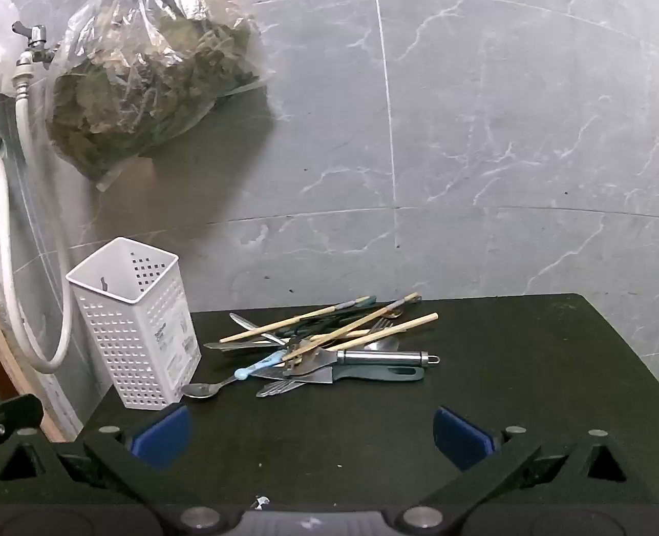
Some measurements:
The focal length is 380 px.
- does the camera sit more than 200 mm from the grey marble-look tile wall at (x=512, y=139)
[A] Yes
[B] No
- [A]
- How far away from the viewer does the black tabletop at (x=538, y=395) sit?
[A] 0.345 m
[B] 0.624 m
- [A]
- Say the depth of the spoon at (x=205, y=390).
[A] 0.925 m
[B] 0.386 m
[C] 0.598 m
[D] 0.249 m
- [B]
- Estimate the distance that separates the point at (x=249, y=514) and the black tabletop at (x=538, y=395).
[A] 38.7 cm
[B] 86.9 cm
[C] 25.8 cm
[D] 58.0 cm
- [A]
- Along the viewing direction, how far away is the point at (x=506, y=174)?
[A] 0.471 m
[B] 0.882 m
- [A]
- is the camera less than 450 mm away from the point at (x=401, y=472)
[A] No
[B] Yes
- [B]
